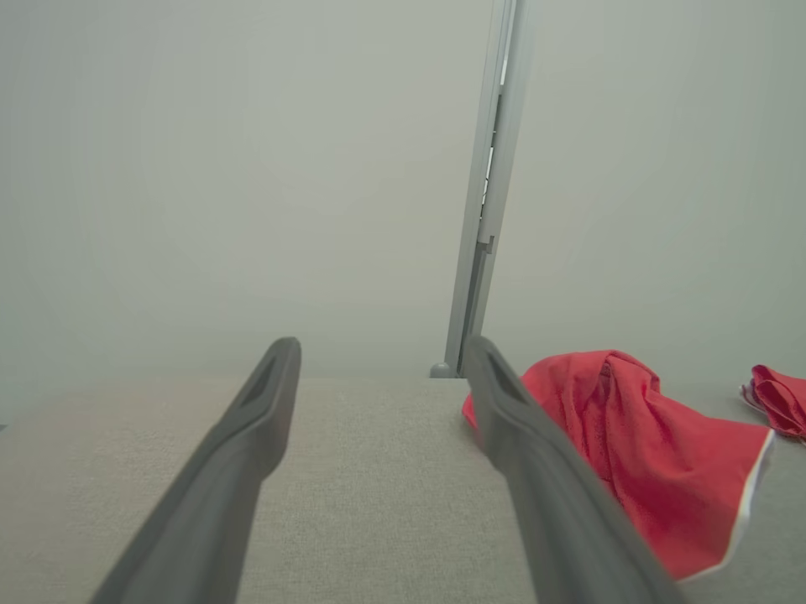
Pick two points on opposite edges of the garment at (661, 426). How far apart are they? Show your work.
Actual size ≈ 13.7 cm
Opposite edges: (603, 351), (743, 531)
Apparent size = √((743 − 603)² + (531 − 351)²) = 228 px
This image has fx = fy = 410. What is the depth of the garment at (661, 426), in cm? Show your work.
Distance = focal length × actual size / apparent size = 410 × 13.7 / 228 = 24.6 cm
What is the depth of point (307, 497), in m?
0.304
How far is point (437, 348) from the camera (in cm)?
83.3
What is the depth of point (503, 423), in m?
0.078
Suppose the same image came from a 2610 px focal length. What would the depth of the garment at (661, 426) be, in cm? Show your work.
Distance = focal length × actual size / apparent size = 2610 × 13.7 / 228 = 156.8 cm
